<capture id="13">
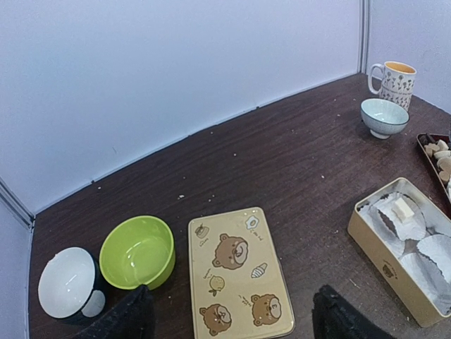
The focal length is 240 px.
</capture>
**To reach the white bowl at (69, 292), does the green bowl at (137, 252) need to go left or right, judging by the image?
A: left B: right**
A: left

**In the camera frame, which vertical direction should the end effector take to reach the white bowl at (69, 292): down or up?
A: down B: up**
A: down

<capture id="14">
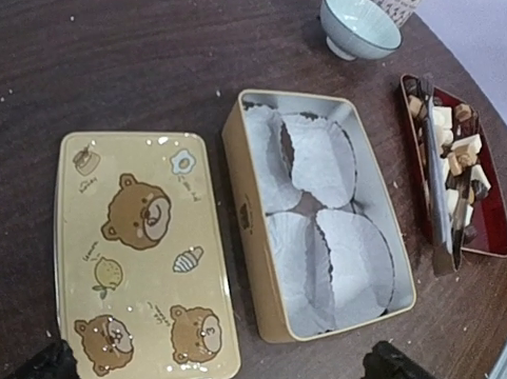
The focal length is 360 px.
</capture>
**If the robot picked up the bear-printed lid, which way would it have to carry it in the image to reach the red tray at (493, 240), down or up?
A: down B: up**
B: up

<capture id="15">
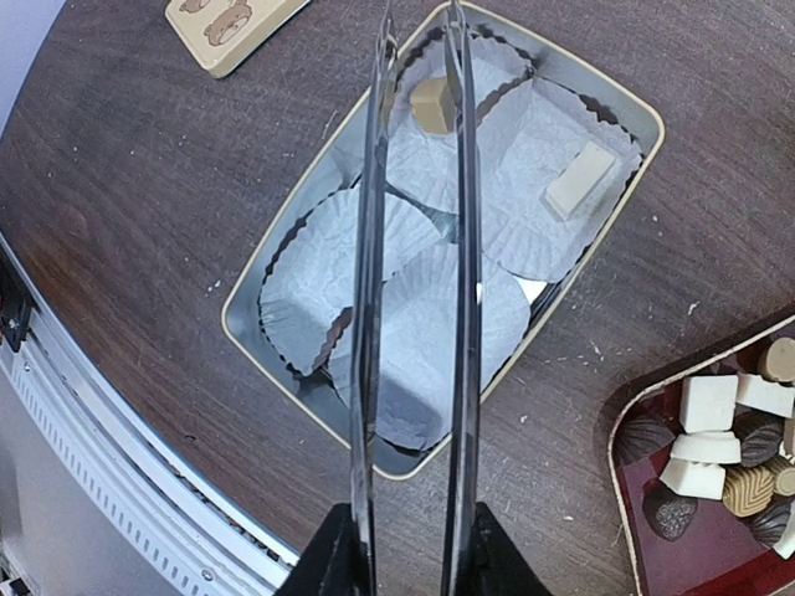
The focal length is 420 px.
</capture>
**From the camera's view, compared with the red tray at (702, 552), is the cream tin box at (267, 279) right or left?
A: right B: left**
B: left

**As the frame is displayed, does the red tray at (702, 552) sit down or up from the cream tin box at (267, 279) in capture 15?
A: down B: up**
A: down

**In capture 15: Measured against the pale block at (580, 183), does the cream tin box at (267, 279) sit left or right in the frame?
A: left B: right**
A: left

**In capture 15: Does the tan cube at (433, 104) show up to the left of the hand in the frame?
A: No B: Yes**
A: No

